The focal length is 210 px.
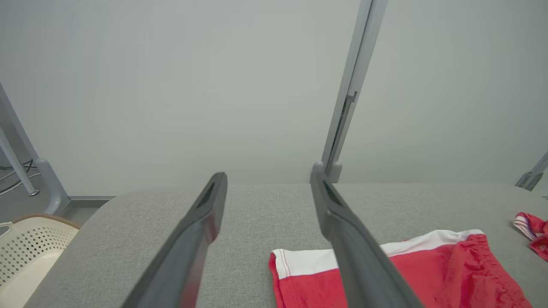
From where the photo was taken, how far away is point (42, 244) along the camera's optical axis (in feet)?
2.068

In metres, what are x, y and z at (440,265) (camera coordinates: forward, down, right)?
(0.276, 0.139, 0.225)

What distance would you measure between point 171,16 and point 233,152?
417 millimetres

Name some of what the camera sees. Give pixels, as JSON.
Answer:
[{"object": "cream perforated basket", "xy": [25, 253]}]

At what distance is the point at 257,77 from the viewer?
0.609m

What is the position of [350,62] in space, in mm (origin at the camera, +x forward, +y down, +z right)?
(616, -298, 226)

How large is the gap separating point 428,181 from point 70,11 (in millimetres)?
1328

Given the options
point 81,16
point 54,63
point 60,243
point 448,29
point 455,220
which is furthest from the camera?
point 60,243

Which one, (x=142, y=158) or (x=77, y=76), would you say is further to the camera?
(x=142, y=158)

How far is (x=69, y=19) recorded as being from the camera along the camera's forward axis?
1.577 ft

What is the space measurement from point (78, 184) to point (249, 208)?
0.761 metres

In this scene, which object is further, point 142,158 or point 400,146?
point 400,146

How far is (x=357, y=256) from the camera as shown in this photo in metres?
0.064

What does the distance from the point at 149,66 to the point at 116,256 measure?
0.495 metres

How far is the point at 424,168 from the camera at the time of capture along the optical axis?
34.02 inches

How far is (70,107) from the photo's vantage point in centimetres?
59.4

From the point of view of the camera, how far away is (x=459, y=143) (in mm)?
810

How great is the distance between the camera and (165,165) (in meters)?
0.738
